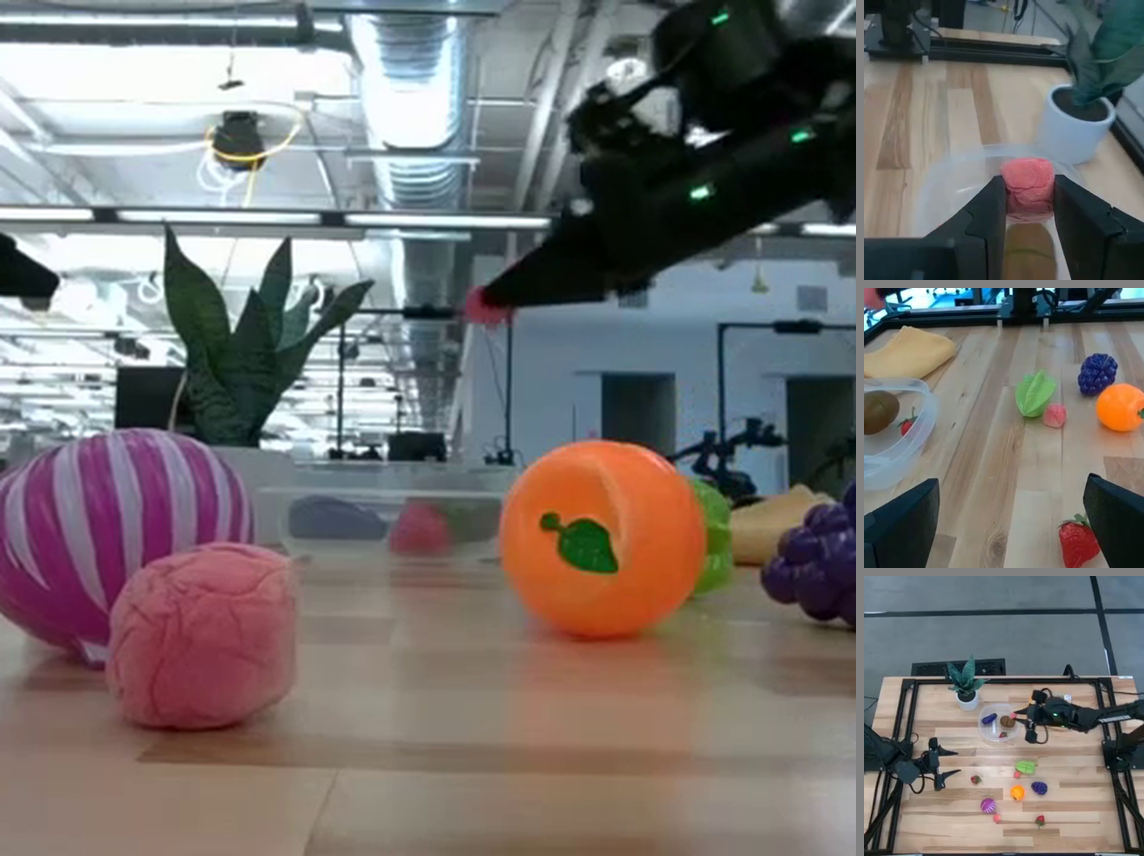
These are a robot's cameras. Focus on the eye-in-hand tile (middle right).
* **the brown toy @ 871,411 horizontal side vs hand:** left
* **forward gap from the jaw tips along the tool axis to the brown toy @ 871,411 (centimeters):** 22
